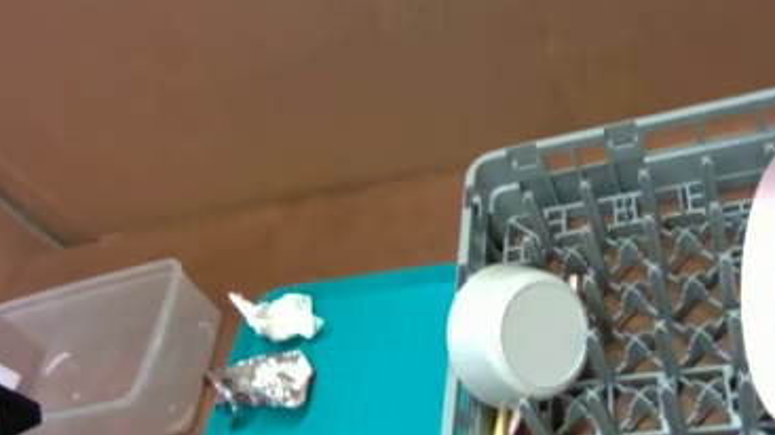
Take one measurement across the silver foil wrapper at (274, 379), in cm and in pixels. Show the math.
Actual span ≈ 10.4 cm
Opposite edges: (212, 381), (311, 378)
Span in the image = √((311 - 212)² + (381 - 378)²) = 99 px
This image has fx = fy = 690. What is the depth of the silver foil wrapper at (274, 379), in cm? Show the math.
Distance from the camera = focal length · actual span / span in the image = 690 · 10.4 / 99 = 72.5 cm
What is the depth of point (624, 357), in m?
0.598
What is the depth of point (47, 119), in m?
0.882
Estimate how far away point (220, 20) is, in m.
0.719
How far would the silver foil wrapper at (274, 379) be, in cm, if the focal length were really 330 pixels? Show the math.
Distance from the camera = focal length · actual span / span in the image = 330 · 10.4 / 99 = 34.7 cm
